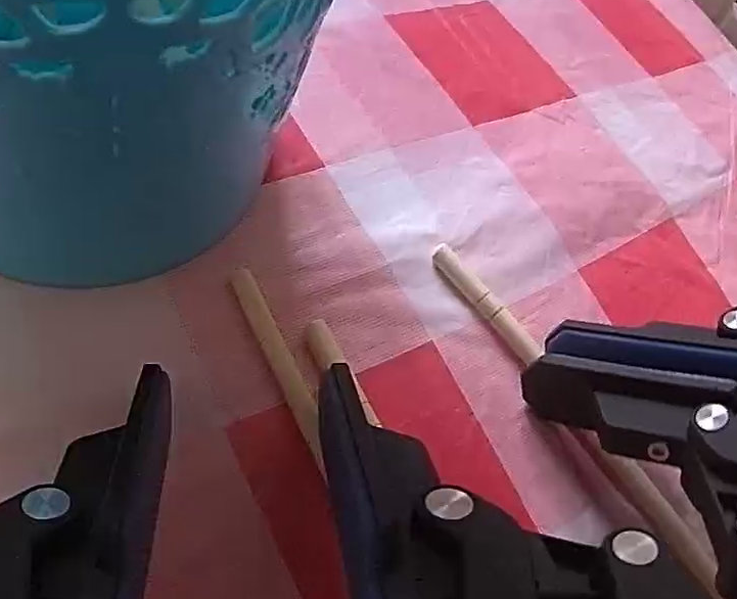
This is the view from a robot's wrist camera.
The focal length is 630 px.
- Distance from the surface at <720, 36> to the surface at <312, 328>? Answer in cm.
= 29.8
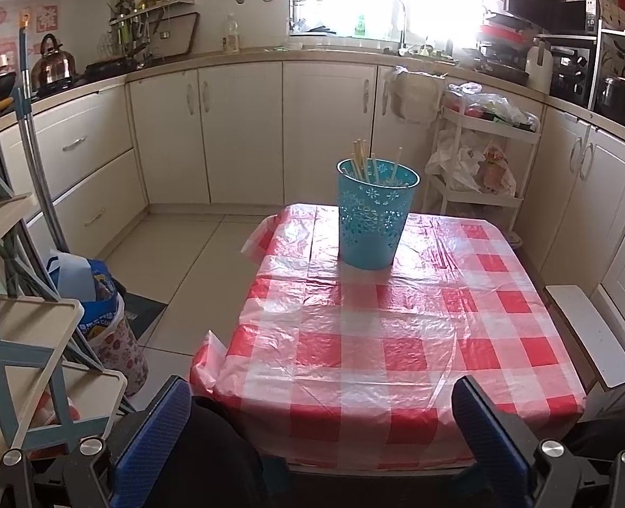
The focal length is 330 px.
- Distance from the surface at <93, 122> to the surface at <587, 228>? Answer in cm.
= 194.8
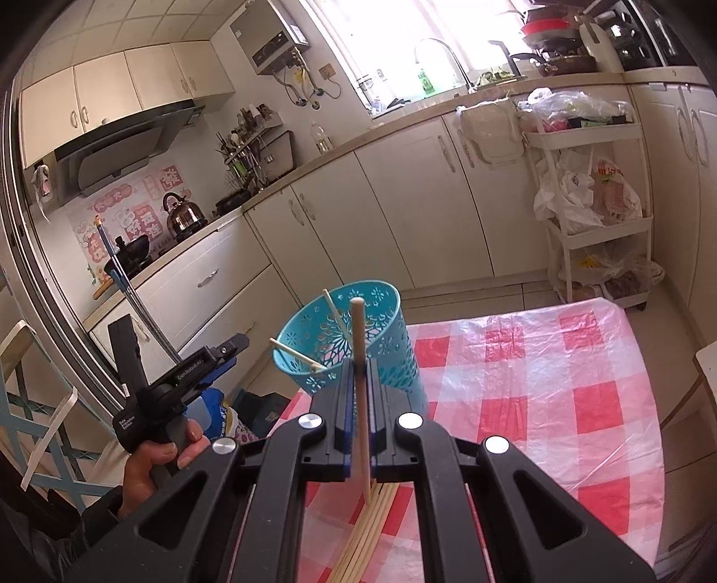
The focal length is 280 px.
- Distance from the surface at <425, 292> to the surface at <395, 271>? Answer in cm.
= 18.1
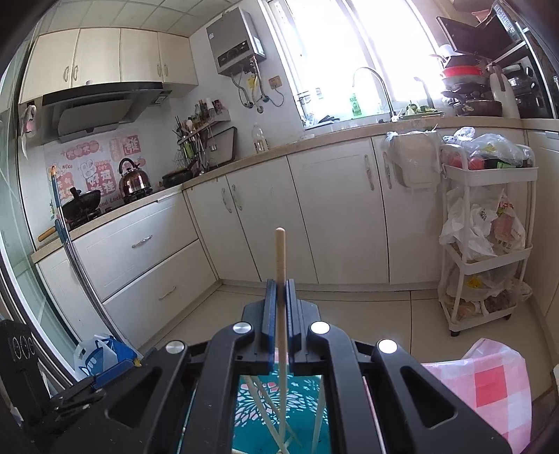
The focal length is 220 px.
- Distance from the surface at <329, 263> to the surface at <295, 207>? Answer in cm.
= 32.9
